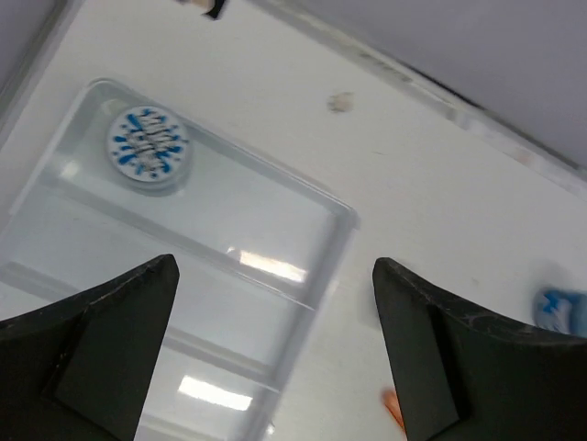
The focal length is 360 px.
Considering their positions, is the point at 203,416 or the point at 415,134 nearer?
the point at 203,416

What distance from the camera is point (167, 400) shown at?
0.329m

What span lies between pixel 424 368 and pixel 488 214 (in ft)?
1.338

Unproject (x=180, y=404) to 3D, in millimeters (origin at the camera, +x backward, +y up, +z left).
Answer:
(-331, -167, 99)

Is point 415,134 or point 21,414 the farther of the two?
point 415,134

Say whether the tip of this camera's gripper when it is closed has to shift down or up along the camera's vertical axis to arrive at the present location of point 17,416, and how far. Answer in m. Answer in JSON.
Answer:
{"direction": "down", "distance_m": 0.019}

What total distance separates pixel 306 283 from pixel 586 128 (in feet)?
1.226

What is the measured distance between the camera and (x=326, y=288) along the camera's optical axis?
0.358 metres

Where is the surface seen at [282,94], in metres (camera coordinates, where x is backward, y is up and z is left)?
(-0.376, 0.136, 0.005)

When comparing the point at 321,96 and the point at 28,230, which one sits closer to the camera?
the point at 28,230

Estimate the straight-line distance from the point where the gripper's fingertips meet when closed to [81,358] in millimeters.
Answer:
80

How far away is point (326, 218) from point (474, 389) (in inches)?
12.23

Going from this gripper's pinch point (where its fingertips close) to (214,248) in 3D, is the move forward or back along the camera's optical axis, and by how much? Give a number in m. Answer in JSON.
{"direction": "forward", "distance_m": 0.197}

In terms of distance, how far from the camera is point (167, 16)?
349 millimetres

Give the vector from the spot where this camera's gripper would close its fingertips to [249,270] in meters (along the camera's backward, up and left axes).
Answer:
(-0.204, -0.029, 0.031)

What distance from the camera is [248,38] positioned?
1.213 feet

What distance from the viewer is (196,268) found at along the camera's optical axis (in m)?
0.341

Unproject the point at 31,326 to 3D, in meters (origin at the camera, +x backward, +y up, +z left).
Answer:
(-0.076, -0.022, 0.054)

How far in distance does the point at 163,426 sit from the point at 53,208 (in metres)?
0.220

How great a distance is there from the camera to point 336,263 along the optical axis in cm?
36.3

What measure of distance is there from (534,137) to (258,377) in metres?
0.457

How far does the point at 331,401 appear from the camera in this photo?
37.4cm

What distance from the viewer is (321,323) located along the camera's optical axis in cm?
37.6

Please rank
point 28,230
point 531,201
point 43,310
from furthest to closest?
point 531,201, point 28,230, point 43,310

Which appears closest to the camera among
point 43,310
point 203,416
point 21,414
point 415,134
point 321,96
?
point 21,414

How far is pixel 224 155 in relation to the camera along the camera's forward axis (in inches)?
13.91

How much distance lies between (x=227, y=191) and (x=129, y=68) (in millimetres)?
147
